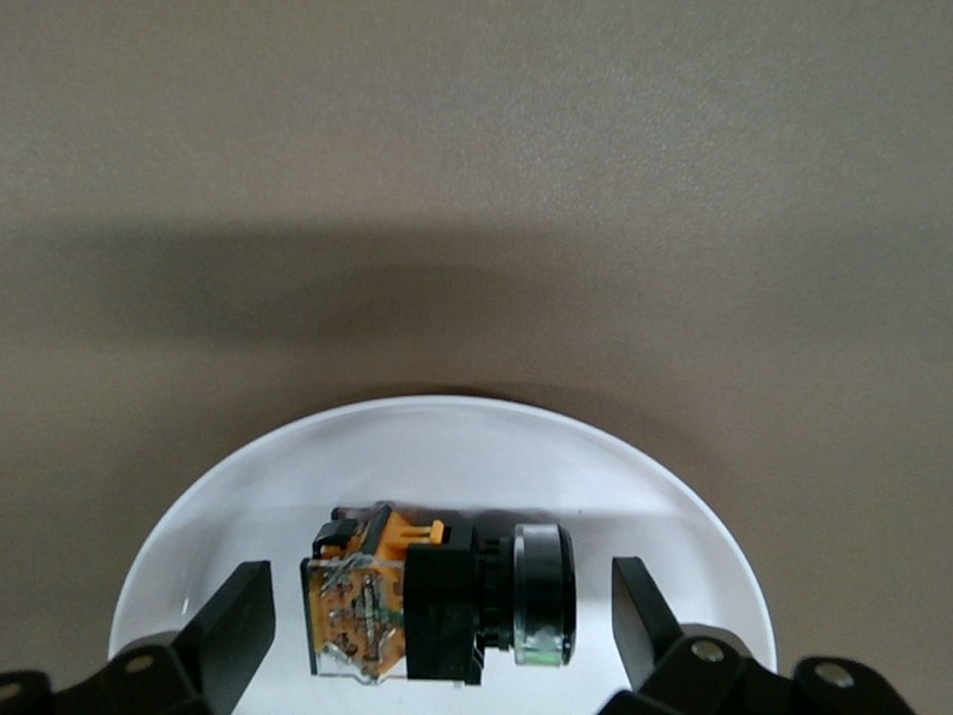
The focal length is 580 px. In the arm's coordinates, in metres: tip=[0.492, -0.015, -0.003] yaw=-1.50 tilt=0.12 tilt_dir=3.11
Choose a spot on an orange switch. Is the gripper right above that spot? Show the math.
Orange switch: pixel (432, 595)
Where the gripper would land: (442, 569)
Gap right in the picture ≈ 0.000 m
Gap up in the picture ≈ 0.009 m, ignoring height (the point only appears below the landing spot because of the viewpoint)
Picture right, in the arm's axes = (cos(yaw), sin(yaw)) = (cos(-1.50), sin(-1.50)) = (0.071, -0.997)
Picture up, in the arm's axes = (-sin(yaw), cos(yaw)) = (0.997, 0.071)
Move = gap right × picture right + gap up × picture up = 0.000 × (0.071, -0.997) + 0.009 × (0.997, 0.071) = (0.009, 0.001) m
Goal = tip + move = (0.492, -0.015) + (0.009, 0.001) = (0.501, -0.014) m
Length of the move = √(0.009² + 0.001²) = 0.009 m
Lined up (within 0.02 m)? 0.009 < 0.02, so yes
